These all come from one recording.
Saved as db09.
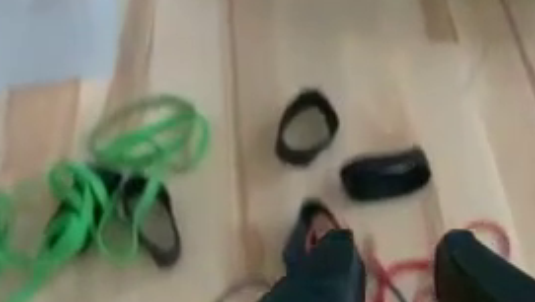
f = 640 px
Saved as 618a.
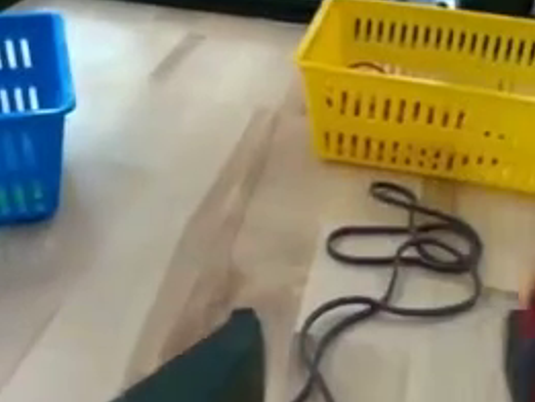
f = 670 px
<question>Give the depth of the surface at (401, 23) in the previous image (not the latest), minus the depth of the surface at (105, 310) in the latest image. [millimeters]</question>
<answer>215 millimeters.</answer>
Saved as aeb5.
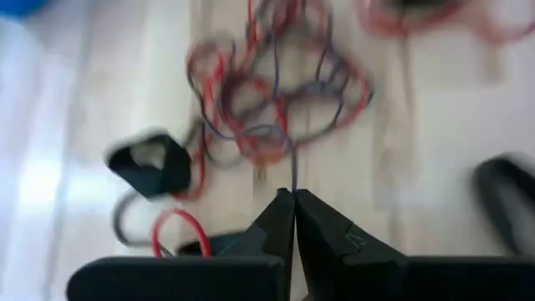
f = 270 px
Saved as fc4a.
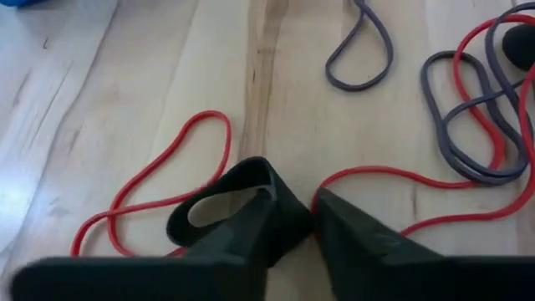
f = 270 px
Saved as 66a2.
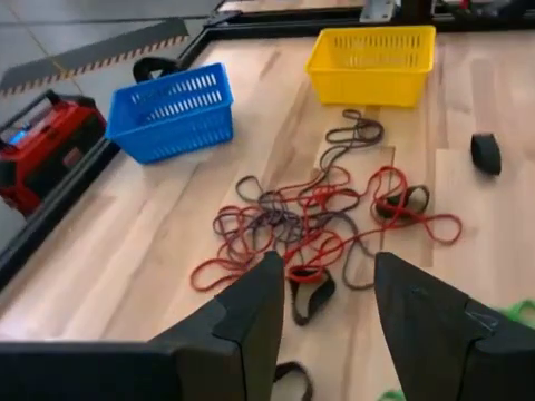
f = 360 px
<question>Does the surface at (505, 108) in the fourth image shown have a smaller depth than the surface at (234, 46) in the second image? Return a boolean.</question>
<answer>True</answer>
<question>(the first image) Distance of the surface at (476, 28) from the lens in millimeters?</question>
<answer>About 467 millimeters.</answer>
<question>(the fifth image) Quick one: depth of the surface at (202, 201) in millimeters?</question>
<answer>About 407 millimeters.</answer>
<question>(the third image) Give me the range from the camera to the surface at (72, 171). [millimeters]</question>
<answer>About 187 millimeters.</answer>
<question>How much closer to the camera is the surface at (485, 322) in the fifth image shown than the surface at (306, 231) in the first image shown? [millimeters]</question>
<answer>302 millimeters.</answer>
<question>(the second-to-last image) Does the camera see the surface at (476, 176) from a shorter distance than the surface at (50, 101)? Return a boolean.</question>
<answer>True</answer>
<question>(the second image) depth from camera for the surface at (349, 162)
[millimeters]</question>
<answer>About 347 millimeters.</answer>
